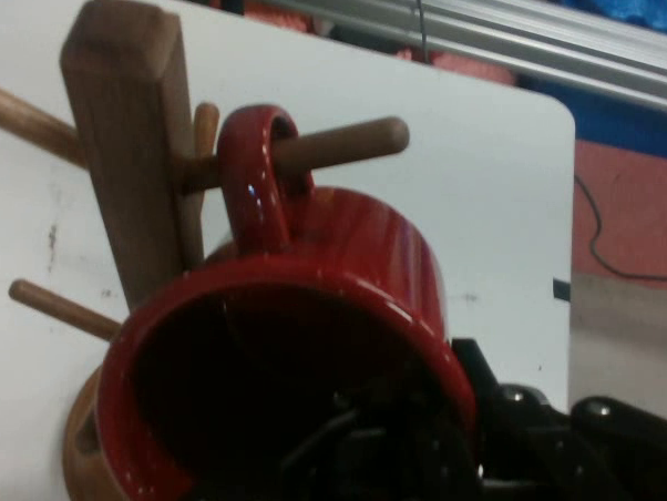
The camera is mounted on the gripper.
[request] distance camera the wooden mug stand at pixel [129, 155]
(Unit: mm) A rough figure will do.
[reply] 156 millimeters.
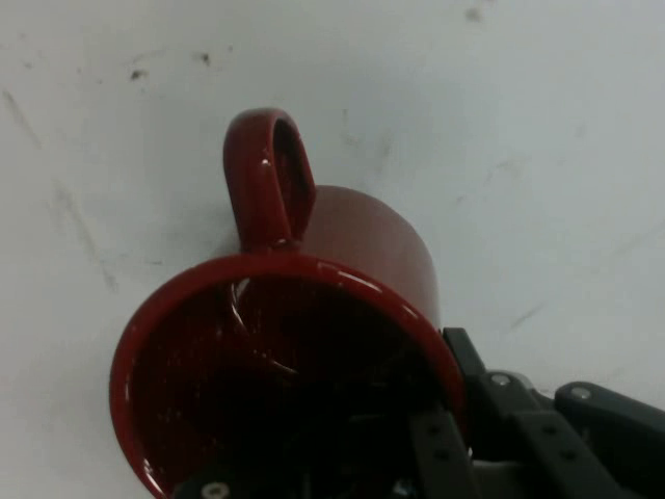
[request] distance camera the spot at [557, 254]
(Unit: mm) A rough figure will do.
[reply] 294 millimeters.
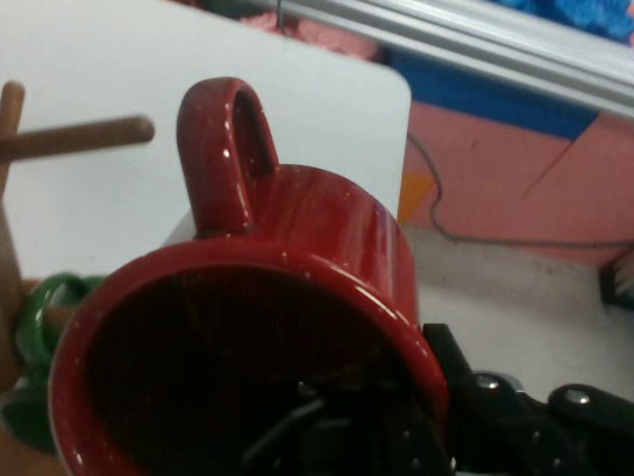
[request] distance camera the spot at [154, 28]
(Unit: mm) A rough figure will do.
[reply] 643 millimeters.
